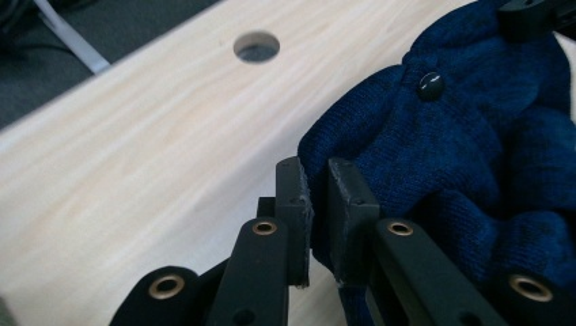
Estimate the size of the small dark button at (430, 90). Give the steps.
Physical size ≈ 1.0 cm
Endpoints: (430, 72), (430, 101)
Size in the image = 101 - 72 = 29 px
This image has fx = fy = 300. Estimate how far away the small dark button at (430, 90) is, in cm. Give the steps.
Depth = focal length × physical size / size in the image = 300 × 1.0 / 29 = 10.3 cm
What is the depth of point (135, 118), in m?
0.273
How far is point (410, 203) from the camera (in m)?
0.096
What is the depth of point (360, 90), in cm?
9.8
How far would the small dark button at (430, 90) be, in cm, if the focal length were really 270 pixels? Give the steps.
Depth = focal length × physical size / size in the image = 270 × 1.0 / 29 = 9.3 cm
